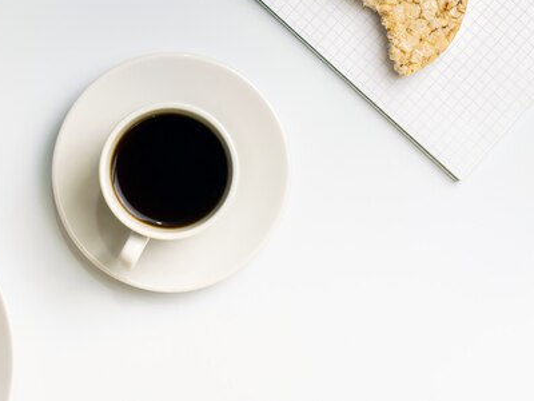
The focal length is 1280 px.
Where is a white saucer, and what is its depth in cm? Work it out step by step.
Location: (243, 206)
Edge pixels: (91, 86), (251, 257)
Apparent size = √((251 - 91)² + (257 - 86)²) = 234 px
Physical size ≈ 11.3 cm
Depth = focal length × physical size / apparent size = 1280 × 11.3 / 234 = 61.8 cm
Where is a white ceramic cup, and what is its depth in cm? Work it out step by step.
Location: (119, 205)
Edge pixels: (123, 263), (194, 107)
Apparent size = √((194 - 123)² + (263 - 107)²) = 171 px
Physical size ≈ 7.9 cm
Depth = focal length × physical size / apparent size = 1280 × 7.9 / 171 = 59.1 cm
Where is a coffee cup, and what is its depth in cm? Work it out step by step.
Location: (167, 174)
Edge pixels: (122, 262), (200, 108)
Apparent size = √((200 - 122)² + (262 - 108)²) = 173 px
Physical size ≈ 8.2 cm
Depth = focal length × physical size / apparent size = 1280 × 8.2 / 173 = 60.7 cm
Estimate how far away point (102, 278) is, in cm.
63.0
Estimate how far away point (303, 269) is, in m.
0.634
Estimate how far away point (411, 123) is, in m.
0.629
